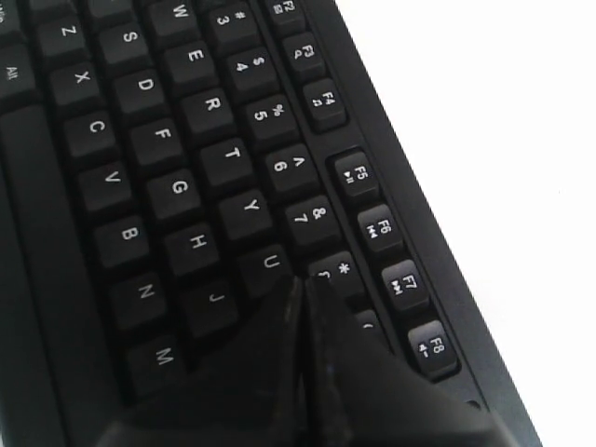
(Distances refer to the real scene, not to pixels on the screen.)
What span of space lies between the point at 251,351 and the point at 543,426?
124mm

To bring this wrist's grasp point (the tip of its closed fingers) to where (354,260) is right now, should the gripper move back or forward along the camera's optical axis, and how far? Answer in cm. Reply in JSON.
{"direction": "forward", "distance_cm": 2.1}

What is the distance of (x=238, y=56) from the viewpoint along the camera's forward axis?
156mm

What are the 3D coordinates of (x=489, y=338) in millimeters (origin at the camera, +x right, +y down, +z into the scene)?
(57, 40, 138)

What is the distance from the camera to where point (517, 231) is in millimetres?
168

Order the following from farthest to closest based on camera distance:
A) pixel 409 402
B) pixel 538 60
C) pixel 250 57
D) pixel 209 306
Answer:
pixel 538 60
pixel 250 57
pixel 209 306
pixel 409 402

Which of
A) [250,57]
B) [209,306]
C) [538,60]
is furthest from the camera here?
[538,60]

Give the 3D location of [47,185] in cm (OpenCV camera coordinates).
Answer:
(-7.8, -0.6, 14.3)

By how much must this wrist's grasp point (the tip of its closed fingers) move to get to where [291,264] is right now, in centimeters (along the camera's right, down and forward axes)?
(-0.4, -1.5, 2.0)

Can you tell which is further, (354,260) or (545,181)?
(545,181)

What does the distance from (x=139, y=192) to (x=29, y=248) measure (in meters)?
0.035

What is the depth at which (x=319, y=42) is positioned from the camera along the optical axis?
0.161 meters

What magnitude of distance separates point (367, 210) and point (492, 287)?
5.7 cm

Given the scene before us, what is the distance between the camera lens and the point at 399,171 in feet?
0.493

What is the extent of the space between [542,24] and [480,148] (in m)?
0.063

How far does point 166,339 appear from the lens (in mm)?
133

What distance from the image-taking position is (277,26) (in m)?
0.160

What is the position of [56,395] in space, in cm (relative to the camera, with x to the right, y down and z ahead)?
(-6.7, 5.3, 12.9)

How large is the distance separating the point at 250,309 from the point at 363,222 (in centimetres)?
4.3

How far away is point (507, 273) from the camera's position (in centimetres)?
16.4

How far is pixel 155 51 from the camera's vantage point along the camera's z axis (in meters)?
0.158

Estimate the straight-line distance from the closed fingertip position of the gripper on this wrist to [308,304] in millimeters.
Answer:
25

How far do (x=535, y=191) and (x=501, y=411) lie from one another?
8.1cm

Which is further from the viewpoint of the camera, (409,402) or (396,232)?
(396,232)

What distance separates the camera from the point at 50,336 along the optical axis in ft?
0.437

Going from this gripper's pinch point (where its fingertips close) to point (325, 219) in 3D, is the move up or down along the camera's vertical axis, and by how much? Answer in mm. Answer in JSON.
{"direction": "up", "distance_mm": 29}

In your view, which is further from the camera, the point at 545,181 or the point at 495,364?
the point at 545,181
